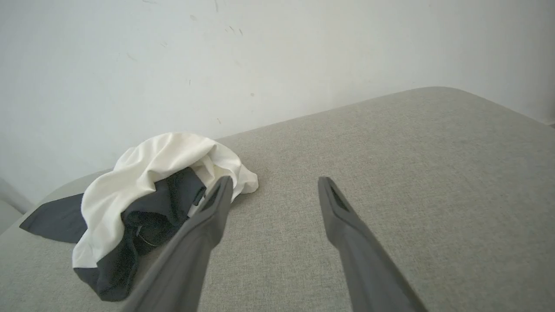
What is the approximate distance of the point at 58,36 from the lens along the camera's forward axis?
0.51 m

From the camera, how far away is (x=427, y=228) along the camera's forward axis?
18.8 centimetres

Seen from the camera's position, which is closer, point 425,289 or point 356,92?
point 425,289

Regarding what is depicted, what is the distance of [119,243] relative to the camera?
8.30 inches

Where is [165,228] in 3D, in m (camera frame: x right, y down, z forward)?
(-0.130, 0.086, 0.250)

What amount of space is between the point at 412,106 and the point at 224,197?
1.325 ft

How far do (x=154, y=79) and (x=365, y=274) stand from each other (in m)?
0.67

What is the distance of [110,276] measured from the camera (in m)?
0.21

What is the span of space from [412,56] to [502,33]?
0.728 feet

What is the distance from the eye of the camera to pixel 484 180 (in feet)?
0.69

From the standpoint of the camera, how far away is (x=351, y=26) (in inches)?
19.29

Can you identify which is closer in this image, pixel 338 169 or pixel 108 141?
pixel 338 169

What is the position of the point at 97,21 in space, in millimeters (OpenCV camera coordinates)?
(-433, -326, 494)

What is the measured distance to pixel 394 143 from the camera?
29.2 centimetres

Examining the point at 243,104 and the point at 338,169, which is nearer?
the point at 338,169

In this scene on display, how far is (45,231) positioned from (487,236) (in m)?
0.61

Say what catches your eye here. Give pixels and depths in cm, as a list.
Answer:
- garment (143,190): 23.4 cm

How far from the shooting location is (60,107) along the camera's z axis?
0.63 m
